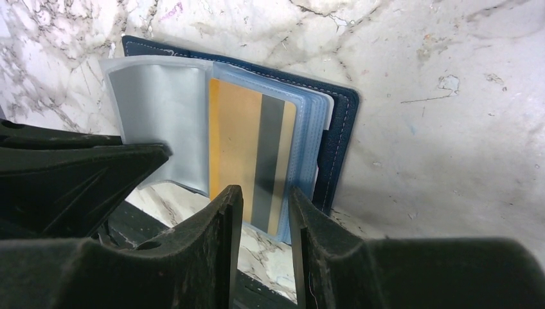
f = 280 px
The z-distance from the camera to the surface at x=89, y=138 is 16.9 cm.
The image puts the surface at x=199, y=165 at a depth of 19.1 cm.
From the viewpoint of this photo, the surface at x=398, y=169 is 12.2 cm away.
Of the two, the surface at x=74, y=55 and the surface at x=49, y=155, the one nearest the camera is the surface at x=49, y=155.
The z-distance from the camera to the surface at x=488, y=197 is 10.6 cm.
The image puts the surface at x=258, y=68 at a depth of 14.6 cm.
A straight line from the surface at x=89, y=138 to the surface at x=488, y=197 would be 20.7 cm long.
